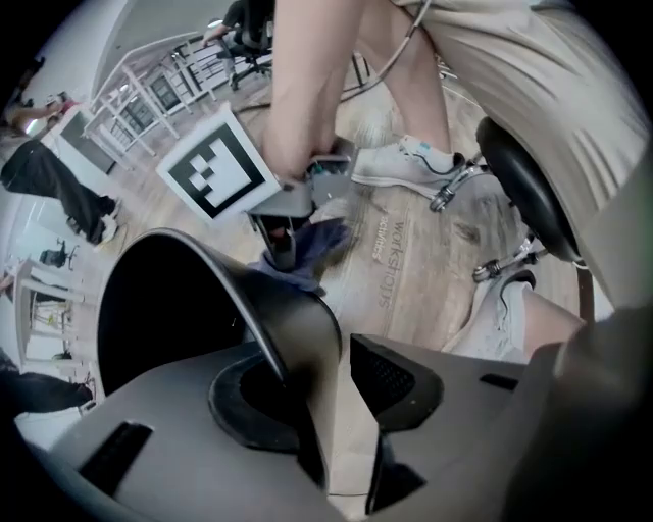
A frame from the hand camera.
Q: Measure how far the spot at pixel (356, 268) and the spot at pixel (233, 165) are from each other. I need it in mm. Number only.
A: 276
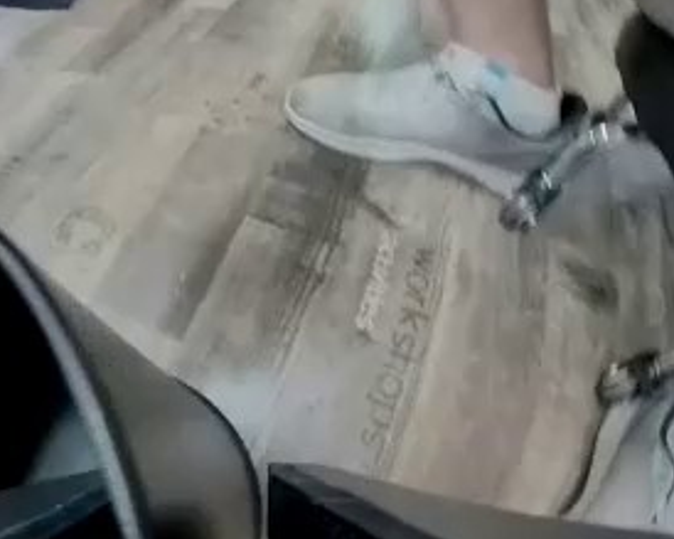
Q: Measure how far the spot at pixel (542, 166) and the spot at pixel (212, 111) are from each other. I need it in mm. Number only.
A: 377
